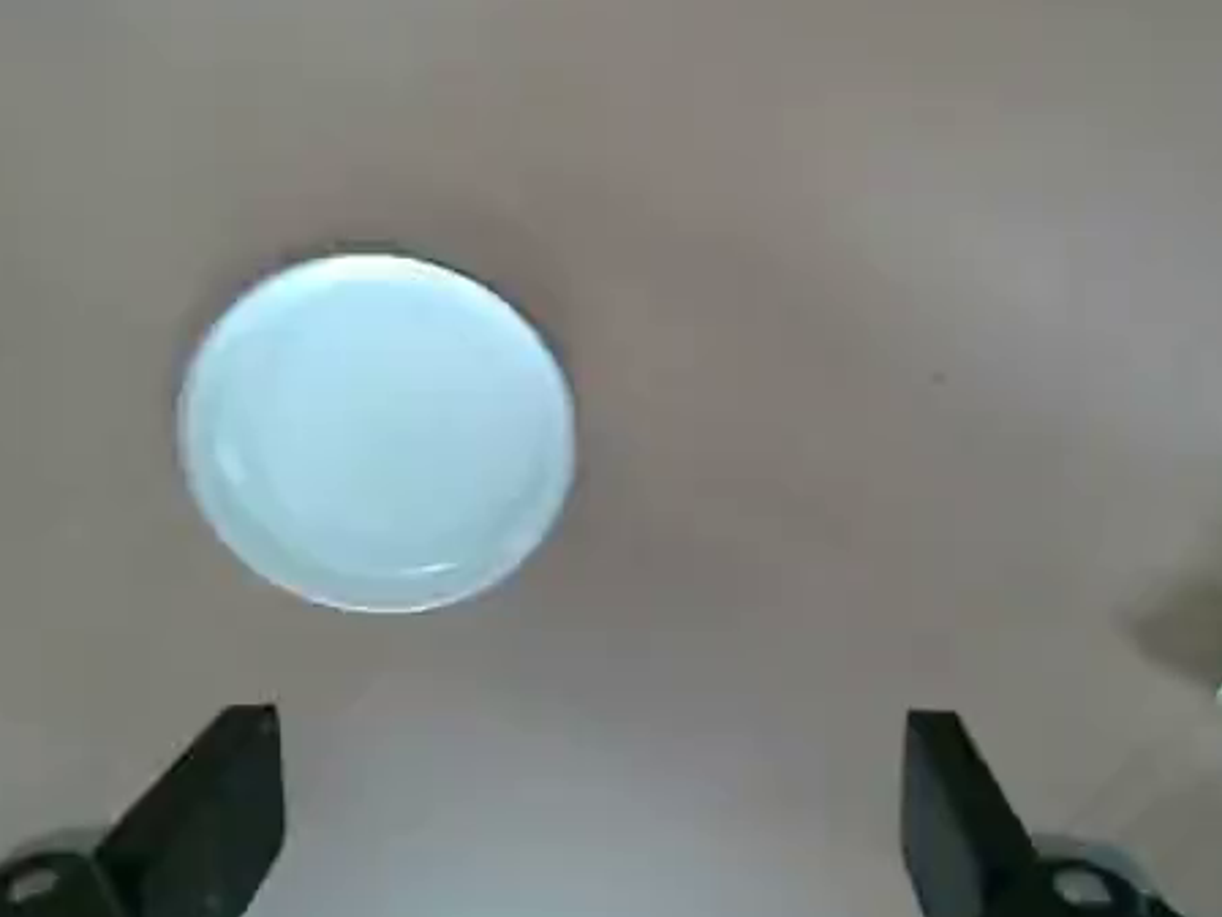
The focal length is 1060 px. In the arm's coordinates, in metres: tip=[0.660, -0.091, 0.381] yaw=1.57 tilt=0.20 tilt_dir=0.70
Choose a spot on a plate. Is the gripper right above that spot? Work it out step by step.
Plate: pixel (374, 414)
Spot straight below the gripper: (549, 274)
Gap right in the image: about -0.089 m
Gap up in the image: about -0.068 m
Image right, in the arm's axes = (cos(yaw), sin(yaw)) = (cos(1.57), sin(1.57)) = (0.001, 1.000)
Image up, in the arm's axes = (-sin(yaw), cos(yaw)) = (-1.000, 0.001)
Move = gap right * image right + gap up * image up = -0.089 * (0.001, 1.000) + (-0.068) * (-1.000, 0.001) = (0.068, -0.089) m
Target = tip + move = (0.660, -0.091) + (0.068, -0.089) = (0.728, -0.180) m
Distance to move = sqrt(0.068^2 + (-0.089)^2) = 0.112 m
Lined up (within 0.02 m)? 0.112 >= 0.02, so no
